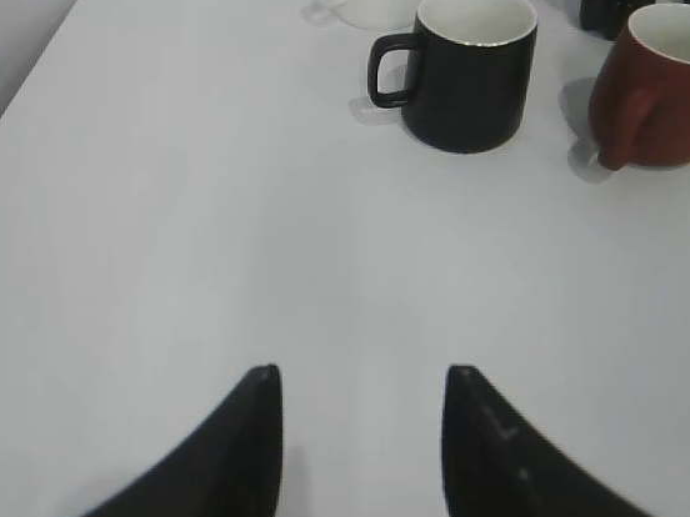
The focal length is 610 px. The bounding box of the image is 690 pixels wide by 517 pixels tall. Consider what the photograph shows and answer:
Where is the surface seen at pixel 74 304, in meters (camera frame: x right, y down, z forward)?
(-0.154, 0.026, 0.354)

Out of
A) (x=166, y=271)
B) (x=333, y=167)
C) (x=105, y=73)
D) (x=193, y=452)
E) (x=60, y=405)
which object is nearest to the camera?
(x=193, y=452)

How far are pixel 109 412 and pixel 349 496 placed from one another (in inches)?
4.97

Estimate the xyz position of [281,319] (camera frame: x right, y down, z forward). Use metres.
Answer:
(-0.035, 0.034, 0.346)

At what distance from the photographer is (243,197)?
1.349 feet

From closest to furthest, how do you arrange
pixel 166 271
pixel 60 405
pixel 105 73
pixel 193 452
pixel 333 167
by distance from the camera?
pixel 193 452
pixel 60 405
pixel 166 271
pixel 333 167
pixel 105 73

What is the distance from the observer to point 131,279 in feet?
1.20

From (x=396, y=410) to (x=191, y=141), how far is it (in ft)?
0.84

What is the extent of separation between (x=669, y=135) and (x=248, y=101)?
30.1 centimetres

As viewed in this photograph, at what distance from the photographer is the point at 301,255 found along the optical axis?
37.7 centimetres

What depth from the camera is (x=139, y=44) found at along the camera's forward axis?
540mm

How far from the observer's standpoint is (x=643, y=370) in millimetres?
325

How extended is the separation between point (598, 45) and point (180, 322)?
1.406 feet

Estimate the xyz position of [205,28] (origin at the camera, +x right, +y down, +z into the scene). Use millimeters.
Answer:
(-127, -210, 560)

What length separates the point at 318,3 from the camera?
538 mm

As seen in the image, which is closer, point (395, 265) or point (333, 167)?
point (395, 265)

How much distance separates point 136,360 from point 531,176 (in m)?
0.28

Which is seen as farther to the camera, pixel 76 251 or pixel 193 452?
pixel 76 251

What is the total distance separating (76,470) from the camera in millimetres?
292

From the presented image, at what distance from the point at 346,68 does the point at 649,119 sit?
9.45 inches

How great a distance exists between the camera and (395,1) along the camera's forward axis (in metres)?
0.54

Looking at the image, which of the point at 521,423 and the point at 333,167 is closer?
the point at 521,423

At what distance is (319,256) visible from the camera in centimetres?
37.7
